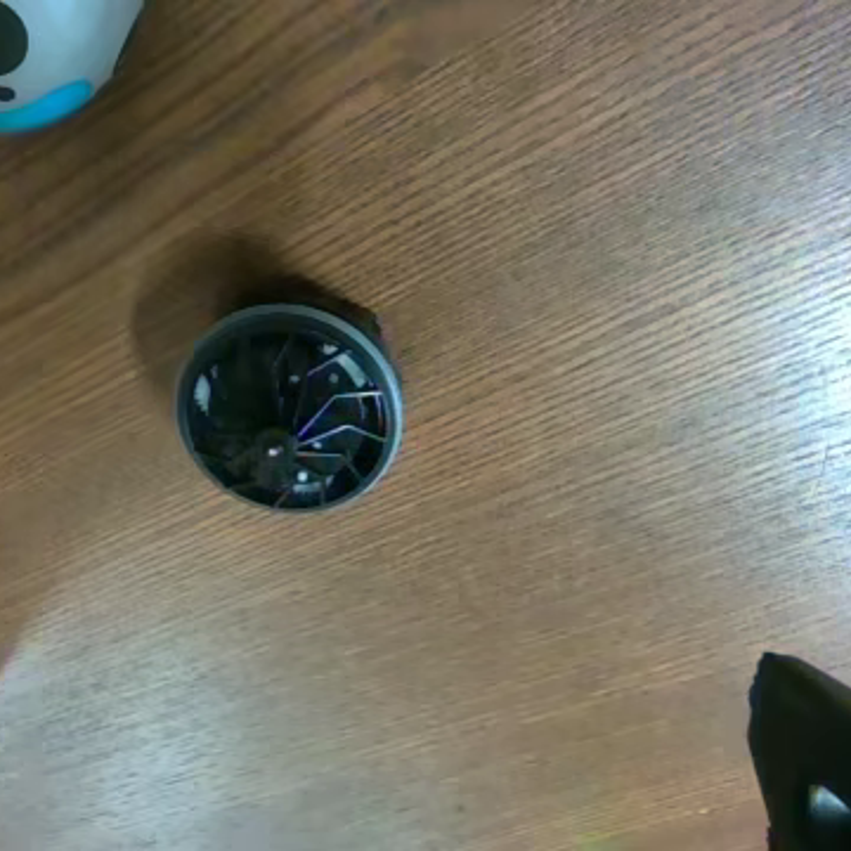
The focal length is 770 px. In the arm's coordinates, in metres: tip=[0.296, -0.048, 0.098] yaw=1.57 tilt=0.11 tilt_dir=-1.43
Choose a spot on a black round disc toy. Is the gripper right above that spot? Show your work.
Black round disc toy: at (289, 398)
Where the gripper would land: (381, 415)
Error right in the picture ≈ -0.020 m
Error up in the picture ≈ 0.004 m
Picture right, in the arm's axes = (cos(yaw), sin(yaw)) = (cos(1.57), sin(1.57)) = (0.001, 1.000)
Picture up, in the arm's axes = (-sin(yaw), cos(yaw)) = (-1.000, 0.001)
Move = error right · picture right + error up · picture up = -0.020 · (0.001, 1.000) + 0.004 · (-1.000, 0.001) = (-0.004, -0.020) m
Target = tip + move = (0.296, -0.048) + (-0.004, -0.020) = (0.292, -0.068) m
Length of the move = √((-0.004)² + (-0.020)²) = 0.02040 m
Lined up (within 0.02 m)? 0.02040 ≥ 0.02, so no
